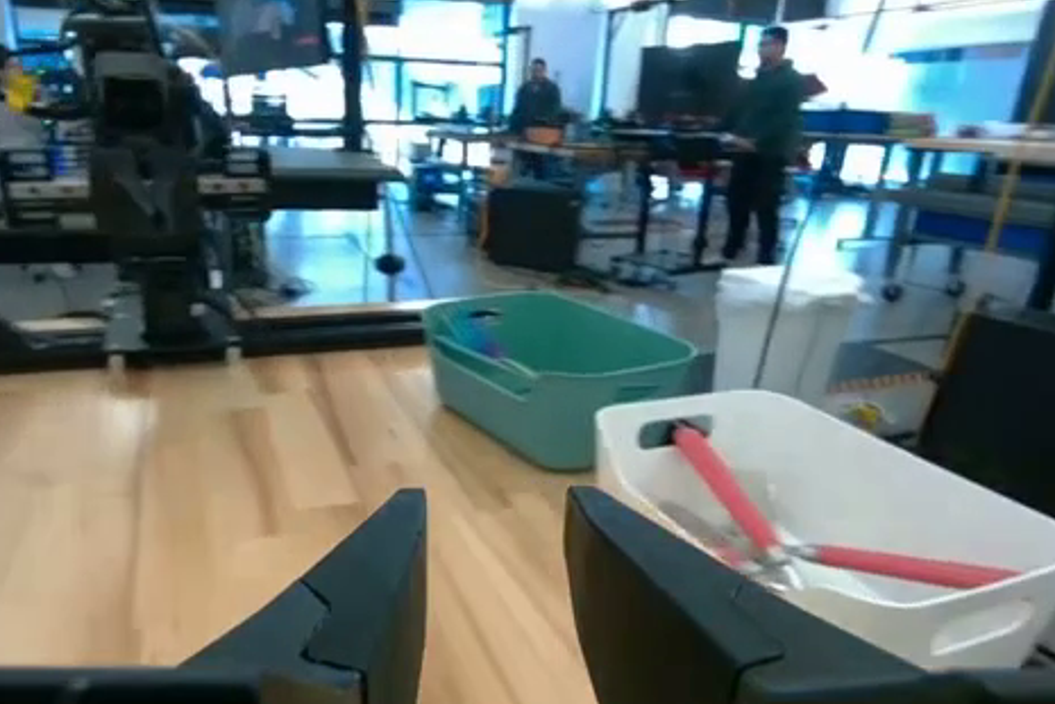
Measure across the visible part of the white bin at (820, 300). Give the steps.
Actual span ≈ 39.3 cm
Edges: (721, 328), (843, 339)
Apparent span = √((843 − 721)² + (339 − 328)²) = 122 px
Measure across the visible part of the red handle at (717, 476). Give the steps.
Actual span ≈ 9.0 cm
Edges: (679, 427), (777, 552)
Apparent span = √((777 − 679)² + (552 − 427)²) = 159 px
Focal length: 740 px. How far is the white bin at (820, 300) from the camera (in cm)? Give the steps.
Distance from the camera = focal length × actual span ÷ apparent span = 740 × 39.3 ÷ 122 = 238.4 cm
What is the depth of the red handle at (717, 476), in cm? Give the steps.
Distance from the camera = focal length × actual span ÷ apparent span = 740 × 9.0 ÷ 159 = 41.9 cm
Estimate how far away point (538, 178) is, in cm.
490.4
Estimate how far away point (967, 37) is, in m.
4.37
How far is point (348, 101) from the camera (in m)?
1.51
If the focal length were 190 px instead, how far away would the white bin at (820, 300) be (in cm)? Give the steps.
Distance from the camera = focal length × actual span ÷ apparent span = 190 × 39.3 ÷ 122 = 61.2 cm
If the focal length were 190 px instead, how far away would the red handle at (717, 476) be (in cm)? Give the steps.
Distance from the camera = focal length × actual span ÷ apparent span = 190 × 9.0 ÷ 159 = 10.8 cm
